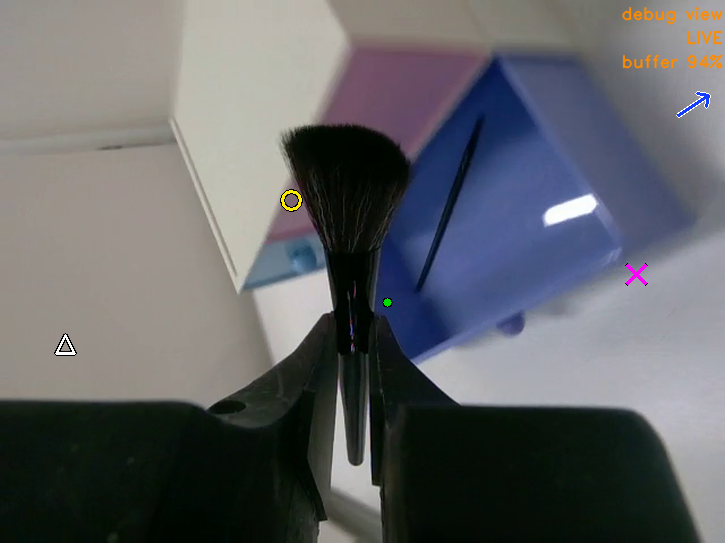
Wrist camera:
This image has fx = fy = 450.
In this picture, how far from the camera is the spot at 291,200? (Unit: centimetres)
26.5
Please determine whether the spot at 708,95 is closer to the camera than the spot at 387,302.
yes
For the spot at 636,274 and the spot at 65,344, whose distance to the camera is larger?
spot at 65,344
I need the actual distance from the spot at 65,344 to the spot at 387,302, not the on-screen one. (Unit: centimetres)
60.1
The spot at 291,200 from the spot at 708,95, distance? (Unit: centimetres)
22.3
